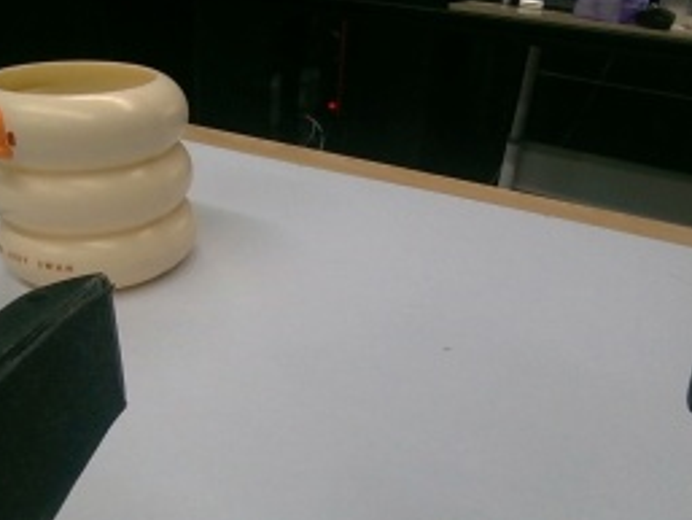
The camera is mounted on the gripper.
Which is the closer of the two, point (687, 127) or point (90, 394)? Point (90, 394)
Give me the difference in range between point (666, 184) and point (310, 405), the first being farther. Use millimetres. About 1247 mm
Can you tell me which is farther away, point (642, 316) or point (36, 181)? Point (642, 316)
Depth reading at point (617, 491)? Use millimetres. About 200 mm
